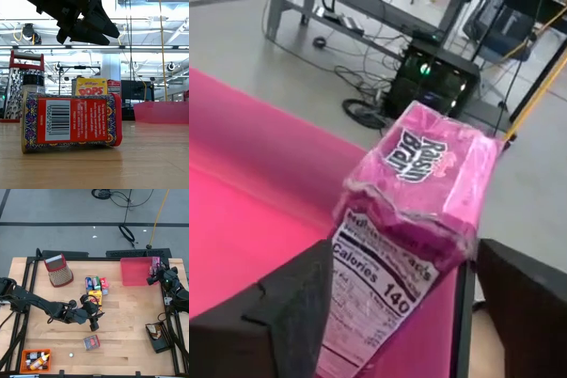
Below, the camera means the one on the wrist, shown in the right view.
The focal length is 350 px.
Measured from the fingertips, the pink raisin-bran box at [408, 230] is 1.0 cm away.
